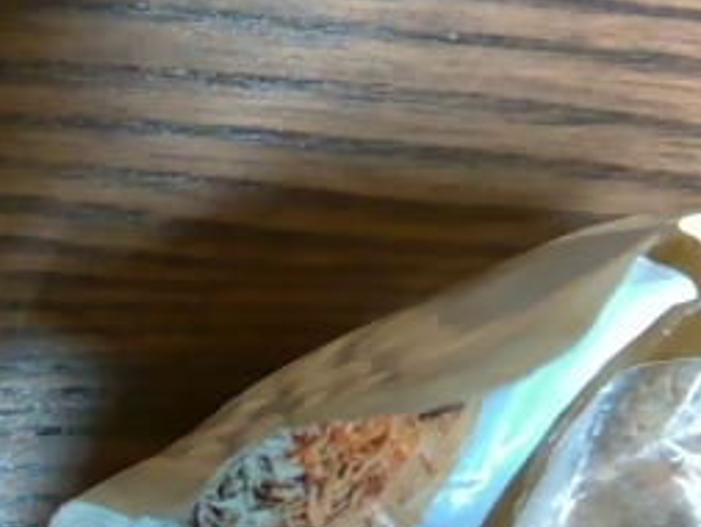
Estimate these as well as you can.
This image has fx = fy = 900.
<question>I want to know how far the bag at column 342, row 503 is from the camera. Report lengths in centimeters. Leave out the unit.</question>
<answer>8.4</answer>
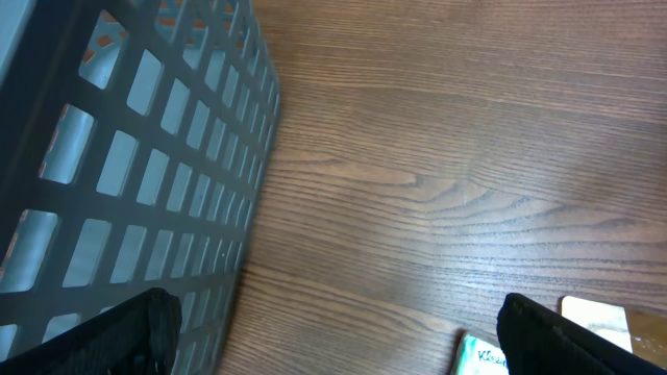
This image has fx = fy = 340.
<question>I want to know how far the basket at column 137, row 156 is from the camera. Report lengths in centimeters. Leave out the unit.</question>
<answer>15.5</answer>
